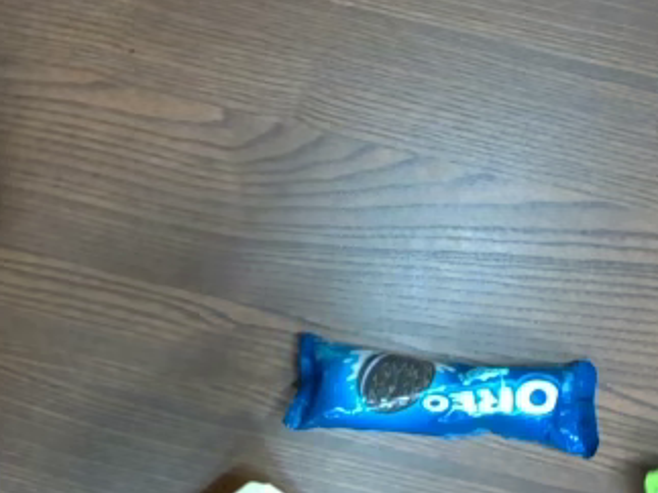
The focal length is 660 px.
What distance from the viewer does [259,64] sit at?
0.442m

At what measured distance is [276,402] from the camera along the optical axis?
1.418 ft

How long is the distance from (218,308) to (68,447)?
0.425 feet

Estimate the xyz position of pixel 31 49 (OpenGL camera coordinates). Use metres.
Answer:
(-0.197, 0.130, -0.435)

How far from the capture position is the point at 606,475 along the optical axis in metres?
0.440

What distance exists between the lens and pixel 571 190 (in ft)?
1.467

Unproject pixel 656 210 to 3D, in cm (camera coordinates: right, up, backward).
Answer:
(22.4, 2.4, -44.9)

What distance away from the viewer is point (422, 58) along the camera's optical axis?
447mm

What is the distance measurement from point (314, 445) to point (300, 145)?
19.6 cm

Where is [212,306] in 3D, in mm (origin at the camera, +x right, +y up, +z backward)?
(-75, -39, -433)

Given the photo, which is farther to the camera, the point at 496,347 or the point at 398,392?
the point at 496,347

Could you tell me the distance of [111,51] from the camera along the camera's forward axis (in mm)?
437

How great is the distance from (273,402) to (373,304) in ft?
0.297

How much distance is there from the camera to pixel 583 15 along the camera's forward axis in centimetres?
45.3

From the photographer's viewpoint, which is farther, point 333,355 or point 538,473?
point 538,473

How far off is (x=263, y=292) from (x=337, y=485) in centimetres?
13.4

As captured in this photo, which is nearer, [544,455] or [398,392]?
[398,392]

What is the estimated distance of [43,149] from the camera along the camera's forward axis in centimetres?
43.2

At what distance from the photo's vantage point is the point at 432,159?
444 millimetres

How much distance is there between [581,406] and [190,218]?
0.900ft

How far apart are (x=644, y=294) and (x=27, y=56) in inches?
17.44
